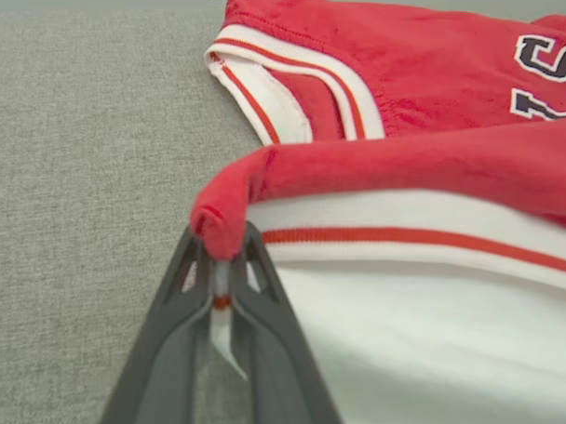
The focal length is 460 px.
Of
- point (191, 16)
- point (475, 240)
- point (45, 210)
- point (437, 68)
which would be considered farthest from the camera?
point (191, 16)

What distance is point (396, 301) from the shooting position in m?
0.129

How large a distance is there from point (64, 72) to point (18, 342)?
0.159 meters

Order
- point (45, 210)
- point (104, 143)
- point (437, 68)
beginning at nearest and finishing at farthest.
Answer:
point (45, 210) → point (104, 143) → point (437, 68)

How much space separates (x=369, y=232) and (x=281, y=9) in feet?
0.503

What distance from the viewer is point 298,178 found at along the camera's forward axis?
13.4 centimetres

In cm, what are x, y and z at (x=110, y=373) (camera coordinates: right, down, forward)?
(-5.1, 4.9, 12.9)

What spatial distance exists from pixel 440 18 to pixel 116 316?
218 millimetres

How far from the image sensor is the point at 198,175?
0.185 m

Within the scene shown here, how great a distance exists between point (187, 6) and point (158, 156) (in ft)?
0.574

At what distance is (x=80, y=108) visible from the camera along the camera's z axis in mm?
208

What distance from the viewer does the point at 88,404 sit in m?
0.122

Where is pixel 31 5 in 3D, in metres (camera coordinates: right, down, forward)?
(-0.331, -0.277, 0.548)

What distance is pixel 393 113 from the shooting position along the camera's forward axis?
0.202 meters

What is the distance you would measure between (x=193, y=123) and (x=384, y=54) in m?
0.096

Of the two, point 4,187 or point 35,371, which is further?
point 4,187

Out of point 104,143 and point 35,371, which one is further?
point 104,143

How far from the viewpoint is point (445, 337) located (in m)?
0.125

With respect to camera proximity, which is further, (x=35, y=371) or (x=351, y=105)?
(x=351, y=105)

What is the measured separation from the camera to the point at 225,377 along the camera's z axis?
0.434 feet

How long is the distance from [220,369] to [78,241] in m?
0.071

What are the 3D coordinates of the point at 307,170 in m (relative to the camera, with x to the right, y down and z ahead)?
(0.007, -0.012, 0.135)

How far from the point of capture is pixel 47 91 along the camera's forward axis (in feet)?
0.708
